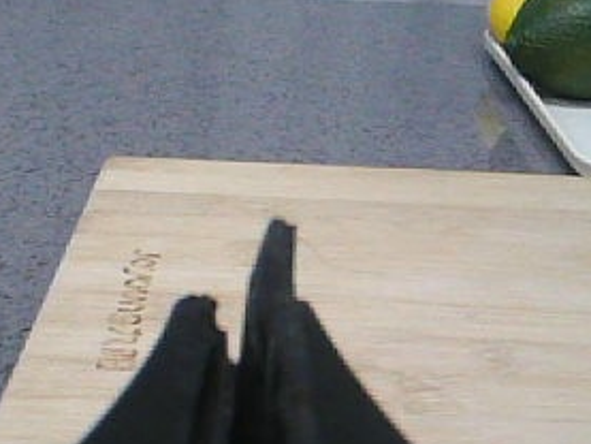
Input: Report the depth value at pixel x=316, y=389.
Output: roughly 9.7 cm
Input: Depth estimate for pixel x=572, y=65, please.
Output: roughly 53.1 cm
Input: Distance between pixel x=572, y=65 and pixel x=316, y=389 please
Output: roughly 46.4 cm
Input: how far between pixel x=103, y=118 and pixel x=220, y=150
Output: roughly 7.0 cm
Input: For this image, determine the depth of pixel x=103, y=118.
Output: roughly 50.3 cm
Input: Pixel x=148, y=107 and pixel x=498, y=150: distance?
Output: roughly 17.3 cm
Input: Tell me the distance from the camera to pixel x=220, y=150.
Output: roughly 47.2 cm
Input: Please report the distance between the lens and pixel x=566, y=71.
Output: roughly 53.3 cm
